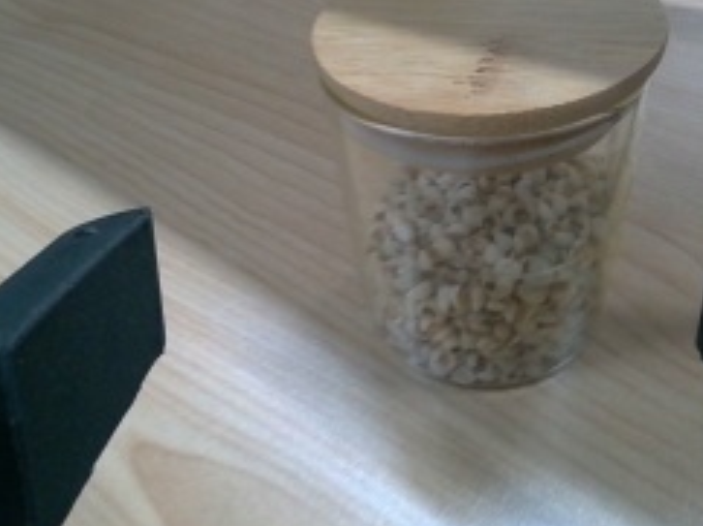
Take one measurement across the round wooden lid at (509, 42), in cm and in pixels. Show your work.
Physical size ≈ 6.3 cm
Edge pixels: (315, 42), (663, 42)
Apparent size = 663 - 315 = 348 px
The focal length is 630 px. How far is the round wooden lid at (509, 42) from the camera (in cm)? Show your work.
Distance = focal length × physical size / apparent size = 630 × 6.3 / 348 = 11.4 cm
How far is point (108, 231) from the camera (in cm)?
8.6
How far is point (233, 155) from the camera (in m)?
0.24
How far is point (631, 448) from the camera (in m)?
0.14
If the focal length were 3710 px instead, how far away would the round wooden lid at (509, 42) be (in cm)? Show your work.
Distance = focal length × physical size / apparent size = 3710 × 6.3 / 348 = 67.2 cm
